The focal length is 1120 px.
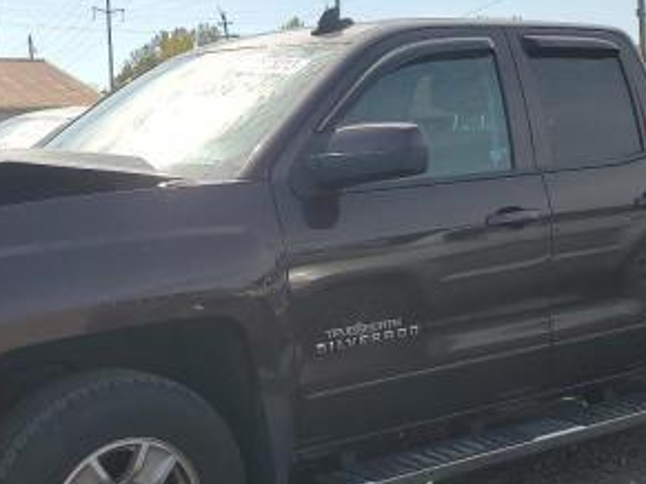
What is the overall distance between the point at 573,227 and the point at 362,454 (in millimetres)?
1237

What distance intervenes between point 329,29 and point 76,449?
207 centimetres

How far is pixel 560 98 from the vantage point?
4.72 metres

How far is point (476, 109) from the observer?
4.41 m

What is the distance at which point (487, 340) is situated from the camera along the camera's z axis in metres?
4.20

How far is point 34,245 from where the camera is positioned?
3.21 metres

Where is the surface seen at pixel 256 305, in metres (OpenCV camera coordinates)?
(-0.21, 0.20, 3.57)

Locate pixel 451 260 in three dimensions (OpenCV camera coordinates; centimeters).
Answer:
(46, 7, 407)

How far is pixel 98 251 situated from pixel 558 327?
6.51ft

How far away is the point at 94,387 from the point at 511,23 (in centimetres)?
237

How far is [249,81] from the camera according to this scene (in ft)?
14.1

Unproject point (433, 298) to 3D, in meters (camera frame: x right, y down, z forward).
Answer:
(0.40, 0.20, 4.02)

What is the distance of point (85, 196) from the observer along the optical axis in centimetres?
337

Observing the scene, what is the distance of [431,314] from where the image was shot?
4.02 metres

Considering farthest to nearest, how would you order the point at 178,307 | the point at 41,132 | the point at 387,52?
the point at 41,132, the point at 387,52, the point at 178,307

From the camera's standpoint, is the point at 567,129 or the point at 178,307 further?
the point at 567,129

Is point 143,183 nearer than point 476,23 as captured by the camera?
Yes

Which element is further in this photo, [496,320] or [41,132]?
[41,132]

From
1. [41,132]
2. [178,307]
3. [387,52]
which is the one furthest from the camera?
[41,132]

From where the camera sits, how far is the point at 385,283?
3.89 m

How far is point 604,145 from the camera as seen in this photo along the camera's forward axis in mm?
4794

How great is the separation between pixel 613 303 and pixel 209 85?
187 cm

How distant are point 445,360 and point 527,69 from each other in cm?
129
